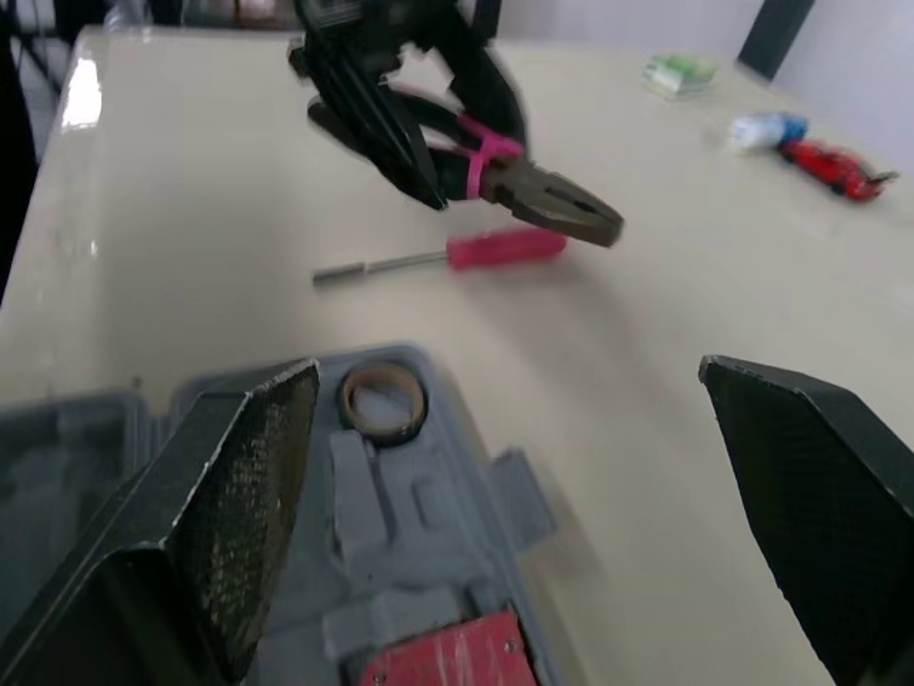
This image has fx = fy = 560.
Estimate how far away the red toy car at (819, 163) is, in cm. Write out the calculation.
Actual size ≈ 10.0 cm
Edge pixels: (778, 147), (881, 189)
Size in the image = sqrt((881 - 778)^2 + (189 - 147)^2) = 111 px
Distance from the camera = focal length * actual size / size in the image = 560 * 10.0 / 111 = 50.5 cm
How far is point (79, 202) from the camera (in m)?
0.363
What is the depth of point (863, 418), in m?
0.070
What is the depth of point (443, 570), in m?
0.212
